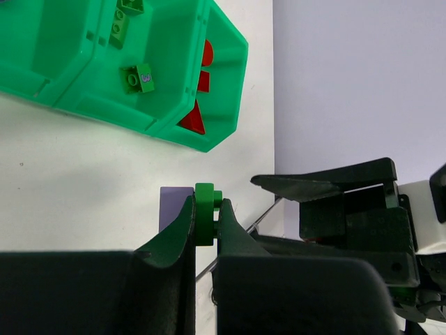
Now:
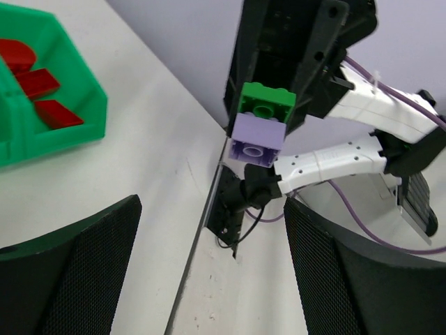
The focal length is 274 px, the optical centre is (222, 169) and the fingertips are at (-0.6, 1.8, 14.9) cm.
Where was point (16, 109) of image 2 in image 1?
[183, 104]
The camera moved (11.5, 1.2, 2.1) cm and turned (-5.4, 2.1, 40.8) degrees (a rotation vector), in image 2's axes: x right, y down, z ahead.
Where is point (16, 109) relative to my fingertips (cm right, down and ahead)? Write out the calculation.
Same point in image 1: (183, 104)
Lens distortion: small
With the camera's turn undone = (183, 104) rotated by (5.4, -2.1, -40.8) degrees = (130, 124)
Shift in x = 130 − 16 = 114 px
Pixels from centre = 130 − 222 = -92 px
Depth = (focal length × move right − pixels from centre × move ahead) / shift = (274 × 11.5 − (-92) × 2.1) / 114 = (3151 − (-193.2)) / 114 = 3344.2 / 114 = 29.3 cm
Right of the camera ≈ -22.4 cm
Down from the camera ≈ -6.5 cm
Offset = (right, down, depth) − fingertips = (-22.4, -6.5, 29.3) − (-0.6, 1.8, 14.9) = (-21.8, -8.3, 14.4) cm
Between the fingers? no
